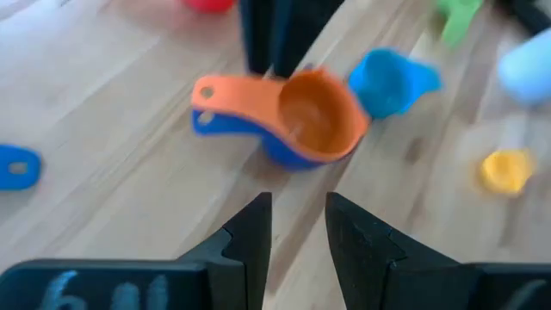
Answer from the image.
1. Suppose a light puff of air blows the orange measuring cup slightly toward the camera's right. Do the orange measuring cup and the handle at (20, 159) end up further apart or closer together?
Further apart.
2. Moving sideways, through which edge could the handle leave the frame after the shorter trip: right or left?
Left.
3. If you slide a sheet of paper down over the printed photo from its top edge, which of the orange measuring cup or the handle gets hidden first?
The orange measuring cup.
